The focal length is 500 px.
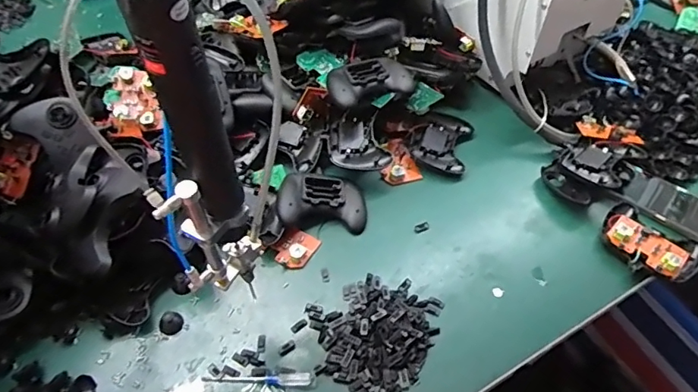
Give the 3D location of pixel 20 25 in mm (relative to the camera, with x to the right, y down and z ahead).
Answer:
(-596, -310, 924)

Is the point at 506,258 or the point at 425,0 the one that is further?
the point at 425,0

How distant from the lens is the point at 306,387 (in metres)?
0.527

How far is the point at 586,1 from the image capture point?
2.457 ft

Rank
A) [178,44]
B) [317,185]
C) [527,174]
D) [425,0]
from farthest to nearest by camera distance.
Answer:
1. [425,0]
2. [527,174]
3. [317,185]
4. [178,44]

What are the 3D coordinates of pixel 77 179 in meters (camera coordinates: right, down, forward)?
(-0.300, -0.018, 0.557)

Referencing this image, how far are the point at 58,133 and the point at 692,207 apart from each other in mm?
1282

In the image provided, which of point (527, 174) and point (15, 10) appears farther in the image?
point (15, 10)

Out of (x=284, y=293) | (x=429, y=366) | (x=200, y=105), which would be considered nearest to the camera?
(x=200, y=105)

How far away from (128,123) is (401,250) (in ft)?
1.372

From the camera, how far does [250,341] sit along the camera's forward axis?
1.835 ft

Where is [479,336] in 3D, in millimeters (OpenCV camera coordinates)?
(151, 163, 570)

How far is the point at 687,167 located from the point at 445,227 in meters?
0.392

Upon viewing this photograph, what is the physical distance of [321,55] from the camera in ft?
2.515

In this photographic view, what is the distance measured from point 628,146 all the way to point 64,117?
774 millimetres

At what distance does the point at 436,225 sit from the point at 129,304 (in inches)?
15.46

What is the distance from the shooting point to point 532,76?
2.826 feet

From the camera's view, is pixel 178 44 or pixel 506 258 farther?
pixel 506 258

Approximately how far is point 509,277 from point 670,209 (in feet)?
2.746

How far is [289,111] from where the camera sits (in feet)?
2.327

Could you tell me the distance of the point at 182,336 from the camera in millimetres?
561

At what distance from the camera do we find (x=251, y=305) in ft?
1.927

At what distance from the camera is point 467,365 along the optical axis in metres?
0.548
